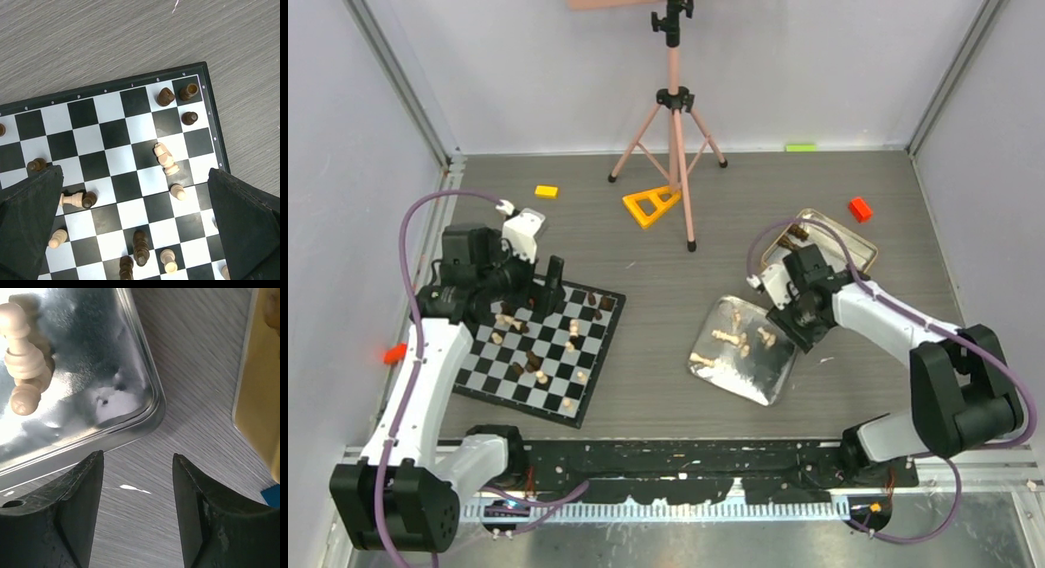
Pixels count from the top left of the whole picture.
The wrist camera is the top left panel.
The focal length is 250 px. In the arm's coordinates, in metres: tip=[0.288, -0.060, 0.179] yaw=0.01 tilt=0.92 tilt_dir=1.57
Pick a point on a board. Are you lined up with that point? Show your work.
Board: at (113, 134)
Where the gripper would land if lowered straight down: (134, 161)
Gap right in the picture: about -0.025 m
Gap up in the picture: about 0.032 m
Picture right, in the arm's axes = (cos(yaw), sin(yaw)) = (cos(0.01), sin(0.01)) = (1.000, 0.010)
Picture up, in the arm's axes = (-sin(yaw), cos(yaw)) = (-0.010, 1.000)
Move = gap right * picture right + gap up * picture up = -0.025 * (1.000, 0.010) + 0.032 * (-0.010, 1.000) = (-0.025, 0.032) m
Goal = tip + move = (0.288, -0.060) + (-0.025, 0.032) = (0.263, -0.028) m
Length of the move = sqrt((-0.025)^2 + 0.032^2) = 0.041 m
Lined up (within 0.02 m)? 0.041 >= 0.02, so no
